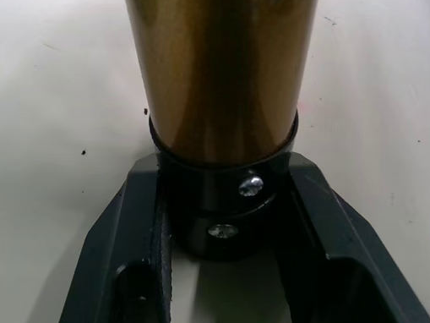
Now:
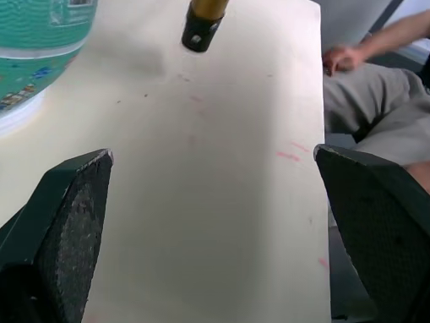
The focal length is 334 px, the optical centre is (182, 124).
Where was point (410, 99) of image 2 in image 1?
out of view
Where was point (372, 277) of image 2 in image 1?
on the gripper
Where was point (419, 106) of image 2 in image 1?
out of view
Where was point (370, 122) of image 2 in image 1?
out of view
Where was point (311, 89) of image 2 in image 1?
out of view
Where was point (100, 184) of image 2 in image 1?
on the gripper
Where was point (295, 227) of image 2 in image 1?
out of view
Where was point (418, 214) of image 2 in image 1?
on the gripper
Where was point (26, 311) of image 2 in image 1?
on the gripper
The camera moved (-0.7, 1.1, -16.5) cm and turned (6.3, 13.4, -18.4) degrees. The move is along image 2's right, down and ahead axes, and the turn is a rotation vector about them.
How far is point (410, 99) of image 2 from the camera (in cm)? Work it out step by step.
Match in image 1: out of view, so can't triangulate
Depth ≈ 86.7 cm
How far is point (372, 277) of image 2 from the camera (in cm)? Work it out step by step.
Match in image 1: it moves with the camera, so can't triangulate
Depth ≈ 7.4 cm
